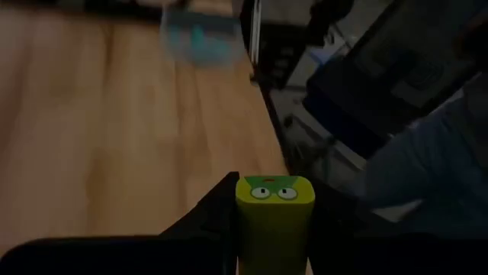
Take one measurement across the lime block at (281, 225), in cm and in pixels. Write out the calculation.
True span ≈ 2.2 cm
Edges: (239, 225), (309, 225)
Span in the image = 309 − 239 = 70 px
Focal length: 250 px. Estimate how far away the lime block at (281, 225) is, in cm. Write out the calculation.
Distance from the camera = focal length × true span ÷ span in the image = 250 × 2.2 ÷ 70 = 7.9 cm
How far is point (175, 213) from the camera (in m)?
0.37
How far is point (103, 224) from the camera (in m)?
0.34
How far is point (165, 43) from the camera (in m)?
0.54
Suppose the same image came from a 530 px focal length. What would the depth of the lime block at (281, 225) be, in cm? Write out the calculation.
Distance from the camera = focal length × true span ÷ span in the image = 530 × 2.2 ÷ 70 = 16.7 cm
